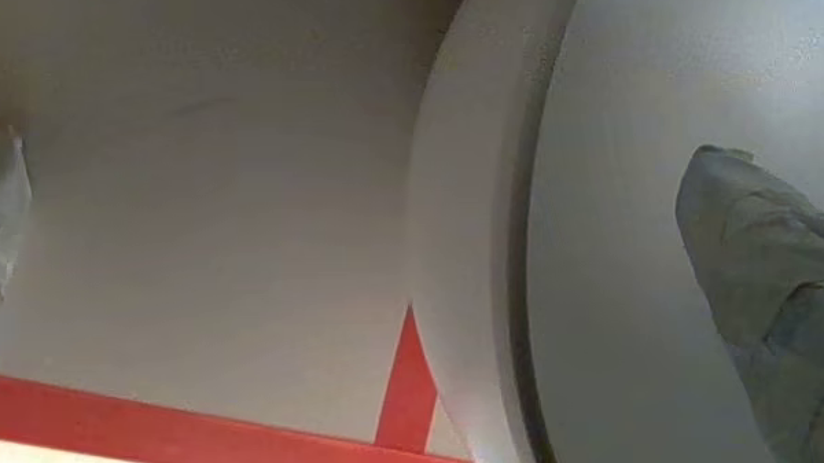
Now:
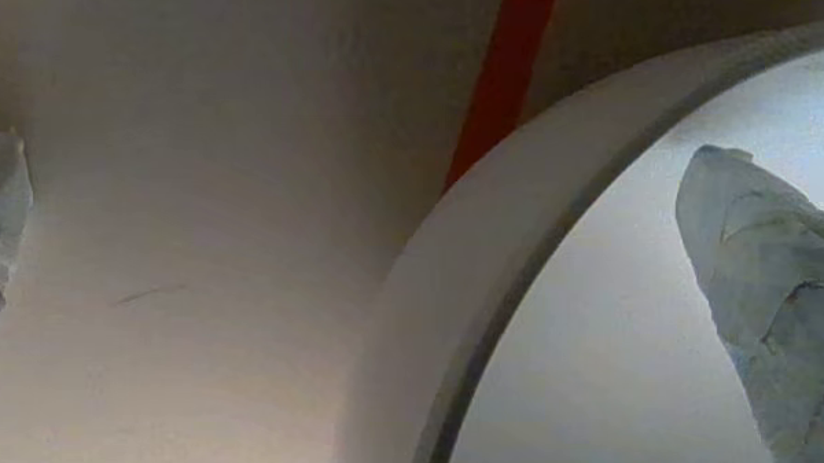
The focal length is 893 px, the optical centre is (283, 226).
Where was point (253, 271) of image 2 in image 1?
[299, 88]
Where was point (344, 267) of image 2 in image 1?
[380, 87]
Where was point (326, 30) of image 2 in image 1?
out of view
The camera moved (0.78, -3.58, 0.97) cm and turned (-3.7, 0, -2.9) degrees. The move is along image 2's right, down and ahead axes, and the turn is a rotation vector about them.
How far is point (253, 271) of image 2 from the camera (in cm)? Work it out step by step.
In image 1: (299, 88)
Lens distortion: small
Without the rotation = (299, 88) rotated by (3.7, 0, 2.9) degrees = (308, 29)
Parallax in y = 29 - 271 = -242 px
Pixels from centre = 29 - 226 = -197 px
Depth = (focal length * move down - pixels from centre * move ahead) / parallax = (893 * (-3.58) - (-197) * 0.97) / (-242) = (-3196.94 - (-191.09)) / (-242) = -3005.85 / (-242) = 12.4 cm
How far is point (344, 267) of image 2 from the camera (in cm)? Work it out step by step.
In image 1: (380, 87)
Lens distortion: small
Without the rotation = (380, 87) rotated by (3.7, 0, 2.9) degrees = (390, 32)
Parallax in y = 32 - 267 = -235 px
Pixels from centre = 32 - 226 = -194 px
Depth = (focal length * move down - pixels from centre * move ahead) / parallax = (893 * (-3.58) - (-194) * 0.97) / (-235) = (-3196.94 - (-188.18)) / (-235) = -3008.76 / (-235) = 12.8 cm
